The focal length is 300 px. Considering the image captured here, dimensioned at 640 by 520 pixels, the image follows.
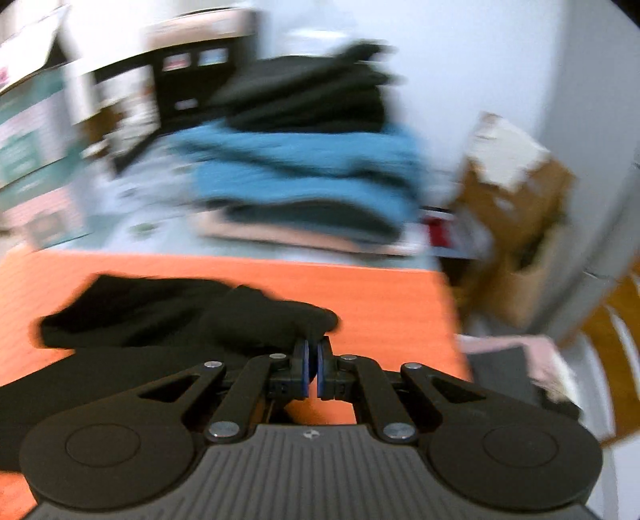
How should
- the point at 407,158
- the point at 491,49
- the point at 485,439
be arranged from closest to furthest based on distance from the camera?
1. the point at 485,439
2. the point at 407,158
3. the point at 491,49

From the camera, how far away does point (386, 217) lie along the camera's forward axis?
0.30 meters

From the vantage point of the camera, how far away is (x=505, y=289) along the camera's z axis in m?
0.63

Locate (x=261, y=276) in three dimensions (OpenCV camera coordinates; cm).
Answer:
(-6.5, 0.6, 36.6)

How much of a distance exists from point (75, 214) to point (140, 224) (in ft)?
0.41

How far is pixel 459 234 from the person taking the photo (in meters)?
0.86

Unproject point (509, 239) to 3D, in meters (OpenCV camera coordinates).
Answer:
(0.552, -0.092, 0.704)

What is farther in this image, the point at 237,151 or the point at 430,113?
the point at 430,113

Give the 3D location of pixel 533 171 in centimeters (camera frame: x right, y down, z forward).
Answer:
(61.4, -28.0, 62.6)

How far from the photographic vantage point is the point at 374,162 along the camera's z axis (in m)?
0.28

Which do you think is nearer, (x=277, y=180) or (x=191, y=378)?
(x=191, y=378)

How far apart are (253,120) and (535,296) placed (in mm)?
786

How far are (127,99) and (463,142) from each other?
3.518 ft

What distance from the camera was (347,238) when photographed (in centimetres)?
37.1

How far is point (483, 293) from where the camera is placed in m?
0.77

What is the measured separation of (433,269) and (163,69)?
2.625 ft

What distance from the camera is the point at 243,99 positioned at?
12.38 inches

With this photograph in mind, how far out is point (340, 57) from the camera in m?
0.27

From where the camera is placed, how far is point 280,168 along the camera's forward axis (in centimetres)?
32.7

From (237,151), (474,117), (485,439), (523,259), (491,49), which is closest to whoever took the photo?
(485,439)

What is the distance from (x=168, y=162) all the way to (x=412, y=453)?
713mm

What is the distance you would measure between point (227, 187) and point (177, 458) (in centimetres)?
31.4

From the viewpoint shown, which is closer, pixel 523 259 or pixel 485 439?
pixel 485 439
